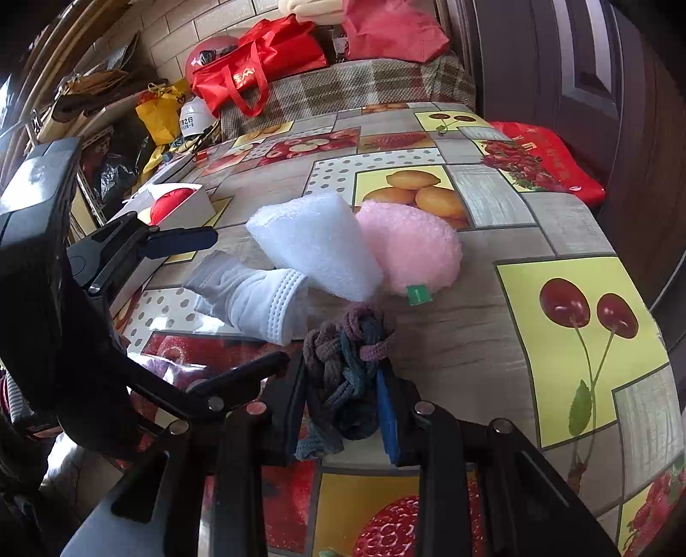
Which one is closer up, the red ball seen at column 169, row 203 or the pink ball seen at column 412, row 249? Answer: The pink ball.
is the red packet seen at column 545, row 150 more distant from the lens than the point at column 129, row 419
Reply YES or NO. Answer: YES.
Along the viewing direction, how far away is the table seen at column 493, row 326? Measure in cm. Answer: 12.7 cm.
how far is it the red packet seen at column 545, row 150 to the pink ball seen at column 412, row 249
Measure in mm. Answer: 595 mm.
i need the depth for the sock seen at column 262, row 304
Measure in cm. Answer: 13.3 cm.
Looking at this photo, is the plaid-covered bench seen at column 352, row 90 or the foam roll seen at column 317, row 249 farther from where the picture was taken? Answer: The plaid-covered bench.
